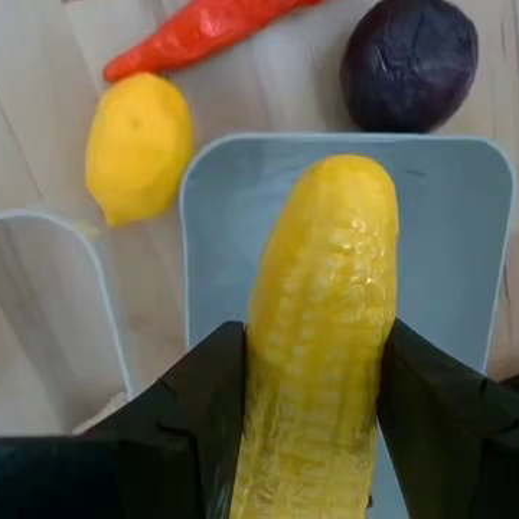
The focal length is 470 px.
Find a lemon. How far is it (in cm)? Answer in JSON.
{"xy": [139, 147], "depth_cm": 19.4}
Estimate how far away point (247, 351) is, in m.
0.097
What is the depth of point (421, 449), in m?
0.076
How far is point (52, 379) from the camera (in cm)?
26.1
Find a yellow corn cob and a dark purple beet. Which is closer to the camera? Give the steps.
Yellow corn cob: at (322, 289), depth ≈ 8.9 cm
Dark purple beet: at (408, 61), depth ≈ 19.8 cm
Comparison: 8.9 < 19.8
Closer: yellow corn cob
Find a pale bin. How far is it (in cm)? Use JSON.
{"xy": [227, 216], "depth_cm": 25.2}
